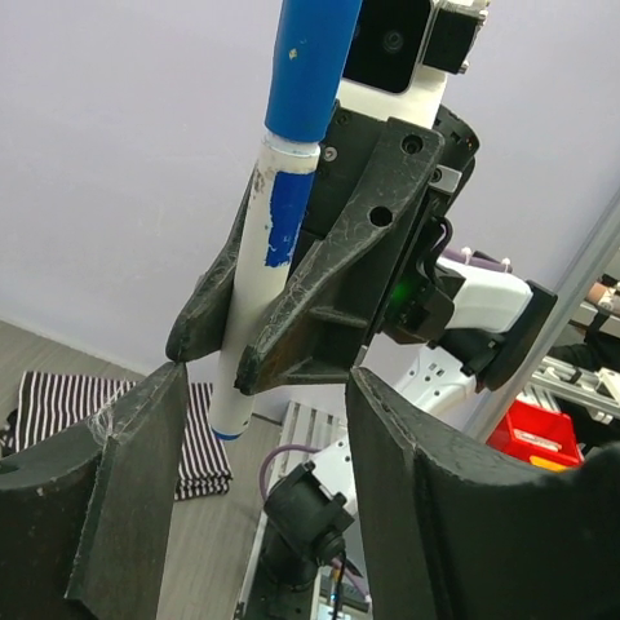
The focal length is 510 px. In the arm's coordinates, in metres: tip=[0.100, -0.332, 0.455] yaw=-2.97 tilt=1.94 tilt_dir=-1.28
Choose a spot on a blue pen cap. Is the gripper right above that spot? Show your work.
Blue pen cap: pixel (315, 29)
Where the gripper would land: (261, 370)
Error right in the picture ≈ -0.015 m (as if seen from straight overhead; perspective puts the point's pixel right of the landing spot)
Error up in the picture ≈ -0.010 m (as if seen from straight overhead; perspective puts the point's pixel above the landing spot)
Picture right, in the arm's axes = (cos(yaw), sin(yaw)) = (cos(-2.97), sin(-2.97)) = (-0.985, -0.171)
Picture up, in the arm's axes = (-sin(yaw), cos(yaw)) = (0.171, -0.985)
Move = error right × picture right + error up × picture up = -0.015 × (-0.985, -0.171) + (-0.010) × (0.171, -0.985) = (0.013, 0.012) m
Target = tip + move = (0.100, -0.332) + (0.013, 0.012) = (0.113, -0.320) m
Distance to move = √(0.013² + 0.012²) = 0.018 m
Lined up (within 0.02 m)? 0.018 < 0.02, so yes
